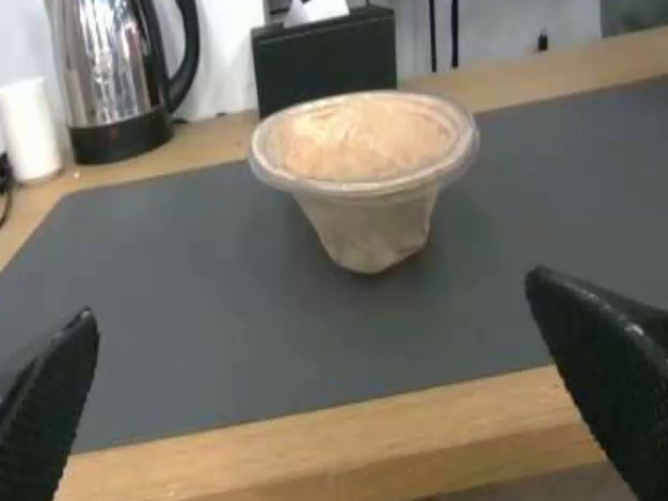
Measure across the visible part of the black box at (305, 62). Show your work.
True size ≈ 19.6 cm
Edges: (255, 73), (394, 45)
Size in pixels = sqrt((394 - 255)^2 + (73 - 45)^2) = 142 px
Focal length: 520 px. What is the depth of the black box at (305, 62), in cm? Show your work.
Depth = focal length * true size / size in pixels = 520 * 19.6 / 142 = 71.8 cm
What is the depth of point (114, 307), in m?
0.378
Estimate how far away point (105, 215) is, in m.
0.543
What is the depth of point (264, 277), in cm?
37.6
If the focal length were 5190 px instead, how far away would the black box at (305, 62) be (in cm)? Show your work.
Depth = focal length * true size / size in pixels = 5190 * 19.6 / 142 = 716.4 cm
